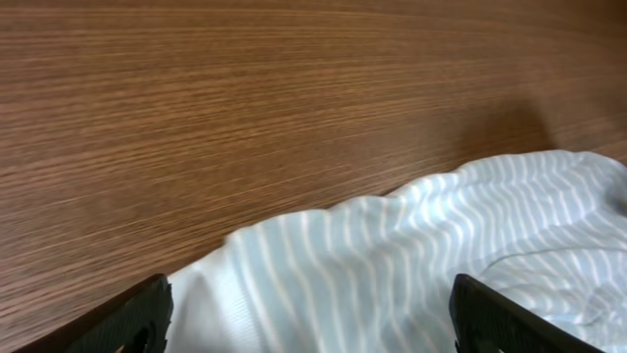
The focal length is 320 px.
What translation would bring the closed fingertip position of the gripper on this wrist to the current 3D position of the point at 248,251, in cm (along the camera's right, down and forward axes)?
(-2.6, -0.3, 3.5)

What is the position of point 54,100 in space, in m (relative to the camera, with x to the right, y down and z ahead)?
(-0.103, -0.031, 0.125)

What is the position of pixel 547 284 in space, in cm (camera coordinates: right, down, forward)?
(11.8, 5.4, 15.9)

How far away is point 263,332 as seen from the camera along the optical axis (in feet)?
0.398

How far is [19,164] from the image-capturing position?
113mm

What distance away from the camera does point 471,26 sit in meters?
0.261

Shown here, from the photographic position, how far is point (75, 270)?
0.353ft

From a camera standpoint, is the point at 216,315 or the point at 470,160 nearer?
the point at 216,315

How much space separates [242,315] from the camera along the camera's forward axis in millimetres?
121

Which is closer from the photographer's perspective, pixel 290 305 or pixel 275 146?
pixel 290 305

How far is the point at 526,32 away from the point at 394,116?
0.207 m

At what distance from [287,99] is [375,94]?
0.058m

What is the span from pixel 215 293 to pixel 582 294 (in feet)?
0.594

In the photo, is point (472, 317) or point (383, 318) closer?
point (472, 317)

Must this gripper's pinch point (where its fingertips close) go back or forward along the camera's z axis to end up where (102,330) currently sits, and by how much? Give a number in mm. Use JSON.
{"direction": "back", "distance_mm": 30}

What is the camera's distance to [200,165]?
0.448ft

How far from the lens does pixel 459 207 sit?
18.2cm

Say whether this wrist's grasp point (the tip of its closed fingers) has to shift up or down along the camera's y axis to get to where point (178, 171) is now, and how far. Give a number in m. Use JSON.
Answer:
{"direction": "up", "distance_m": 0.036}

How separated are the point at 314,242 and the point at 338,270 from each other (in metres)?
0.016

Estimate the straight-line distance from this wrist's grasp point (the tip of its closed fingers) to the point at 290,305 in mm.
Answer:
39

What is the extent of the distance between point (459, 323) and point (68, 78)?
170mm

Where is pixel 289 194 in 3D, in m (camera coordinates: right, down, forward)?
(-0.011, 0.008, 0.147)

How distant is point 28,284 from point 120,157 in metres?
0.051

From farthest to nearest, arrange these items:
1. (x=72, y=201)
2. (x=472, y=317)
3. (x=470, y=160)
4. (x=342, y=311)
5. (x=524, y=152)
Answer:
(x=524, y=152)
(x=470, y=160)
(x=342, y=311)
(x=72, y=201)
(x=472, y=317)

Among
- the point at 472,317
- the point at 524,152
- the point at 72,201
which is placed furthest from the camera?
the point at 524,152

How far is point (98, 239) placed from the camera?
113mm

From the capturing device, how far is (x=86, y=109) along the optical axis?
128 mm
